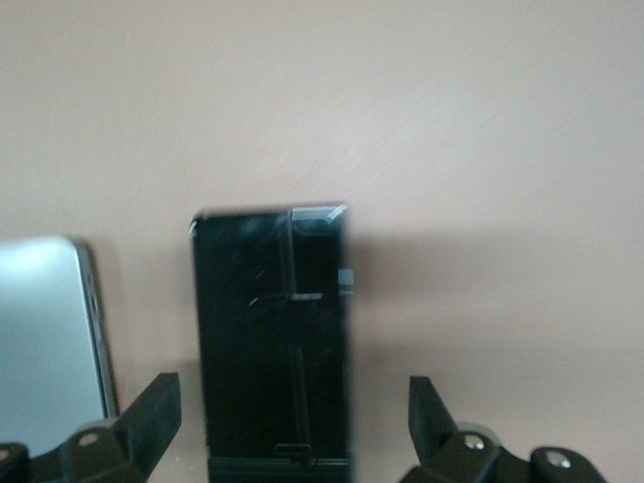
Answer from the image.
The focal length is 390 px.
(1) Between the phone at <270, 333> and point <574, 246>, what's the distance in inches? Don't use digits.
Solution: six inches
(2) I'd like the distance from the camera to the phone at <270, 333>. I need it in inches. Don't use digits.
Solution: seven inches
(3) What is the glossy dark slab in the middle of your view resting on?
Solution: It is resting on a plain, pale beige surface.
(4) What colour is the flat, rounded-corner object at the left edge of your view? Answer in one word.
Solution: Silver
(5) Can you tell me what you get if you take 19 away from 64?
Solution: You get 45.
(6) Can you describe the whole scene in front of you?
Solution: Two flat, phone-like objects lie on a plain surface, one near the middle and one partly cut off at the left. The two dark jaws of my gripper show at the bottom of the view, and soft shadows fall across the surface.
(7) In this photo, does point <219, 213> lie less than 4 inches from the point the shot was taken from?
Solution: no
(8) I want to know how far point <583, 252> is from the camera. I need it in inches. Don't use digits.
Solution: seven inches
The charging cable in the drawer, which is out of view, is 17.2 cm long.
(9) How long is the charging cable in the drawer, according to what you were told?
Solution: The charging cable in the drawer is 17.2 cm long.
